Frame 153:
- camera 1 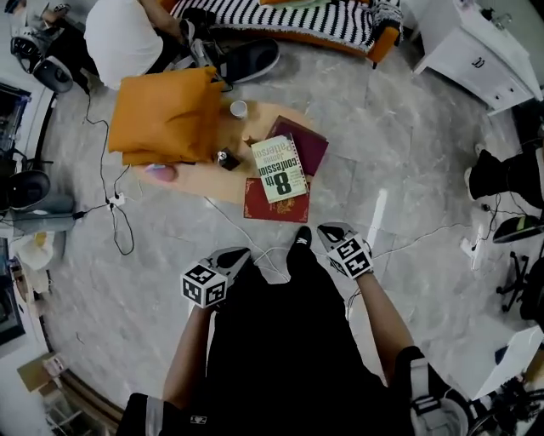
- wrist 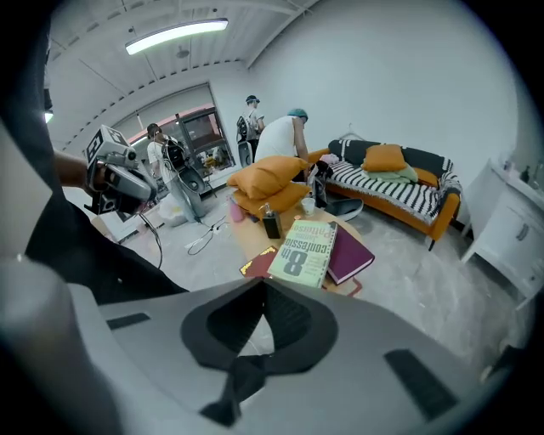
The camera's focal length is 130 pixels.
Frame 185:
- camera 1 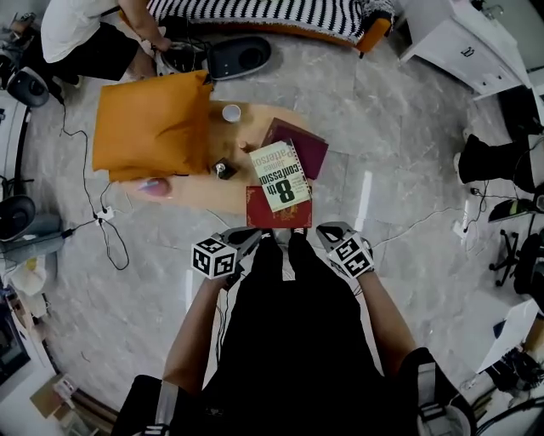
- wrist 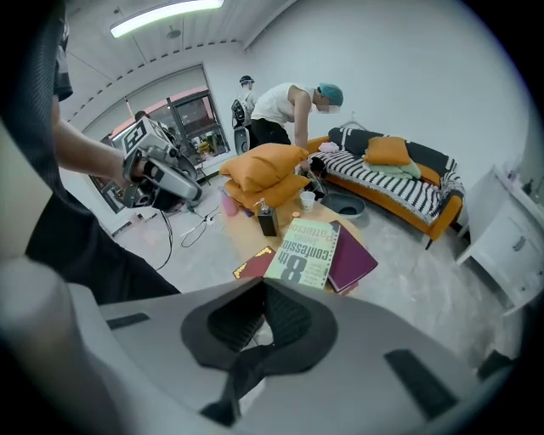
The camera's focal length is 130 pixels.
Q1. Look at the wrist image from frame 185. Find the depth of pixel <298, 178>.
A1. 0.72 m.

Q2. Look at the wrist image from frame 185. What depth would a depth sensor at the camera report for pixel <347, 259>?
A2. 0.35 m.

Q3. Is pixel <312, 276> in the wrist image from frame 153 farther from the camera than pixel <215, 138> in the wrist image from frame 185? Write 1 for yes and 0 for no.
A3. 0

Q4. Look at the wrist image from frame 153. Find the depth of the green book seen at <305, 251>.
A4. 0.41 m.

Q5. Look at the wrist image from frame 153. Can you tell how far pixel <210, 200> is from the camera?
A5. 2.64 m.

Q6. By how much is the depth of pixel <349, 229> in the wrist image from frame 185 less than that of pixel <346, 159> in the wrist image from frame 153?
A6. 1.03 m.

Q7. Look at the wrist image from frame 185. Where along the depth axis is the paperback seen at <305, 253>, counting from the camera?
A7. 0.37 m.

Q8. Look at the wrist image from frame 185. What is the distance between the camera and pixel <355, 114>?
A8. 1.15 m.

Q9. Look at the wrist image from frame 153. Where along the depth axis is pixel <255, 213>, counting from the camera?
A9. 0.71 m.

